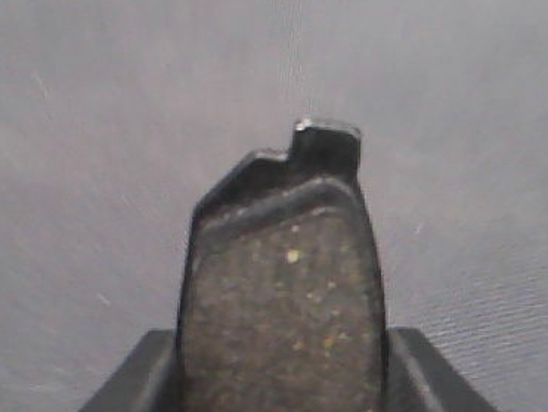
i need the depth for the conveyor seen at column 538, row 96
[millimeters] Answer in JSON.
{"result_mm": 353}

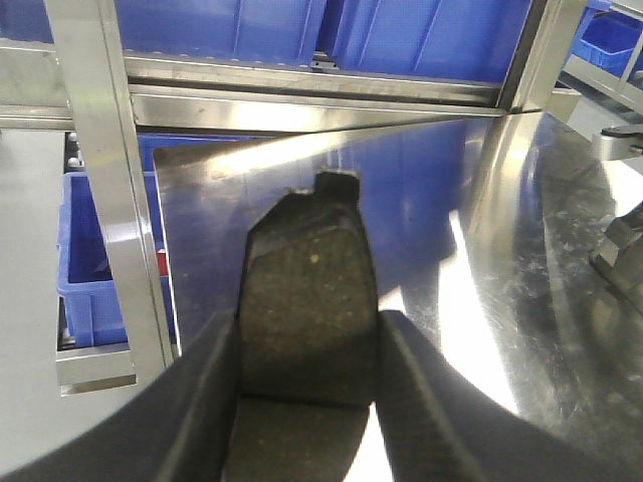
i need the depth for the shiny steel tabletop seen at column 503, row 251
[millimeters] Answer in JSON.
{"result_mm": 508}

